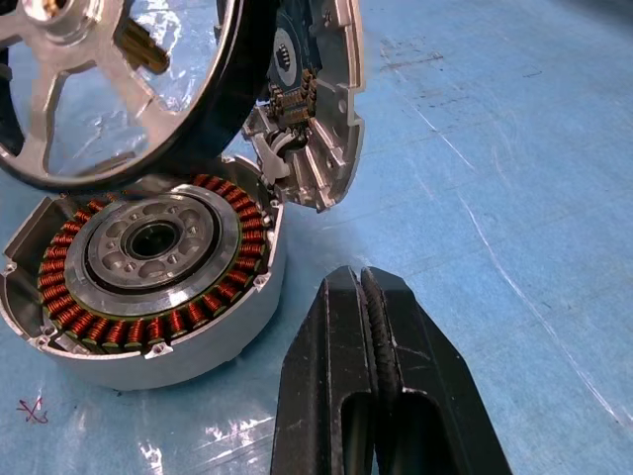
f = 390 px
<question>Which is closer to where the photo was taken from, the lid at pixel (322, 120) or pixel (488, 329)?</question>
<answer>the lid at pixel (322, 120)</answer>
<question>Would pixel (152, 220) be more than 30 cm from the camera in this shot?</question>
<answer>no</answer>
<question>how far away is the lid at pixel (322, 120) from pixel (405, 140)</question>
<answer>13.3 cm</answer>
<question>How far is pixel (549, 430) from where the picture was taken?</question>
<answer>12.5 cm</answer>
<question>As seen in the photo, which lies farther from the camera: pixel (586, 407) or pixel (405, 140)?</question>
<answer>pixel (405, 140)</answer>
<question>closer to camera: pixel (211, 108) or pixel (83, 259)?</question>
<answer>pixel (211, 108)</answer>
